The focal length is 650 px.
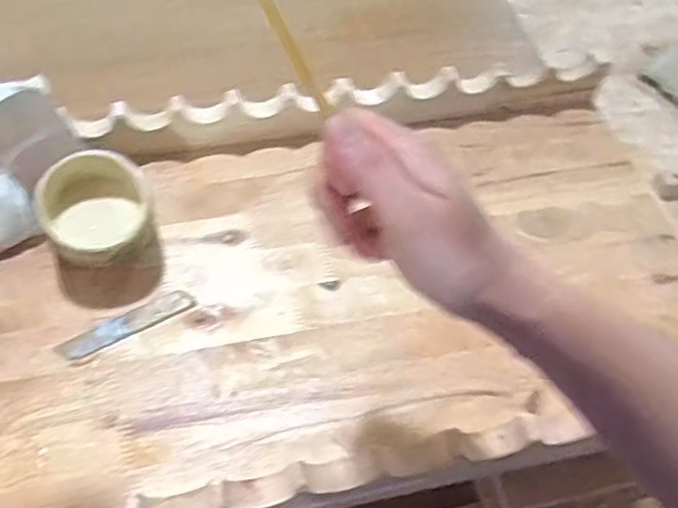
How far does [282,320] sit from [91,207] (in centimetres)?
16.2

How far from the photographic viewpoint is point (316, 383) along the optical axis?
47.0 centimetres

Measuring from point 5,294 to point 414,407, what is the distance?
0.32 metres

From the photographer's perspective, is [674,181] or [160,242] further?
[674,181]

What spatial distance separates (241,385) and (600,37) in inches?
31.01

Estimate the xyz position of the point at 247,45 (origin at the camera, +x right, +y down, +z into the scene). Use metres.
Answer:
(-0.100, -0.228, 0.707)

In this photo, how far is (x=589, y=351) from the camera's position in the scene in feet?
0.94

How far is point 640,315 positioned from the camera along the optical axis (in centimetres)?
51.1

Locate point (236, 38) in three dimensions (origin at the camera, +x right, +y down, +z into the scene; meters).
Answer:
(-0.113, -0.238, 0.712)

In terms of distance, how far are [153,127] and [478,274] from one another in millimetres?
369

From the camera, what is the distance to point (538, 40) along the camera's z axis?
965 mm

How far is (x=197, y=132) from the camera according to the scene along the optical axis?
562 millimetres

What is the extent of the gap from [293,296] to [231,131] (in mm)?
163

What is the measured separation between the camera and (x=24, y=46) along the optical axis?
714mm

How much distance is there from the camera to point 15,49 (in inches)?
28.09

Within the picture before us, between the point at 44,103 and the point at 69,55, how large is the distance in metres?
0.22

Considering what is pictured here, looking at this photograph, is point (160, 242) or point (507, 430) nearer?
point (507, 430)

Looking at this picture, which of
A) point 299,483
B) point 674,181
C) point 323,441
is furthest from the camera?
point 674,181

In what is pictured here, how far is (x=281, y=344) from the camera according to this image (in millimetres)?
483

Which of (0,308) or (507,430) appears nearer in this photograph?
(507,430)

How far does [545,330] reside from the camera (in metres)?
0.28

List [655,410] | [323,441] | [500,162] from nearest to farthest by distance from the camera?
[655,410]
[323,441]
[500,162]

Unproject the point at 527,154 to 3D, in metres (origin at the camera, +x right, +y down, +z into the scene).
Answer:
(0.174, -0.092, 0.593)
